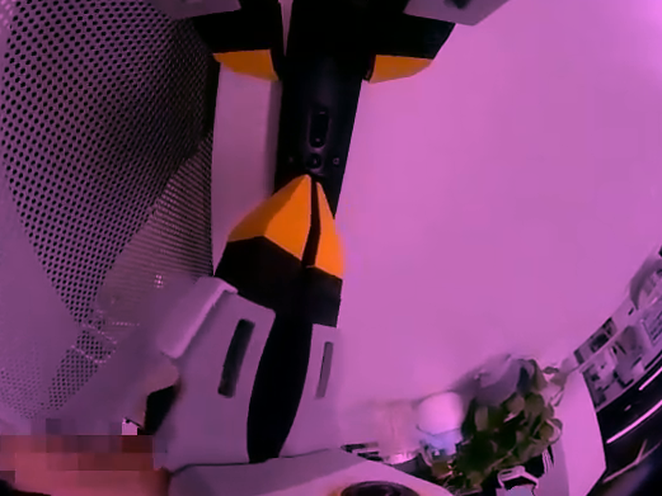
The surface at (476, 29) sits 93 mm from the camera.
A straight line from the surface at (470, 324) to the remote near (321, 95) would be 303 mm long.
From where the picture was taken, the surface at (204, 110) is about 128 mm away.
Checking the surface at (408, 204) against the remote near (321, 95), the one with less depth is the remote near (321, 95).
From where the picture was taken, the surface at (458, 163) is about 150 mm away.
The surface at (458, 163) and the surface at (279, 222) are 121 mm apart.
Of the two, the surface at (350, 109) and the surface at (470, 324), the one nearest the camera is the surface at (350, 109).
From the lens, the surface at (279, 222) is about 99 mm away.
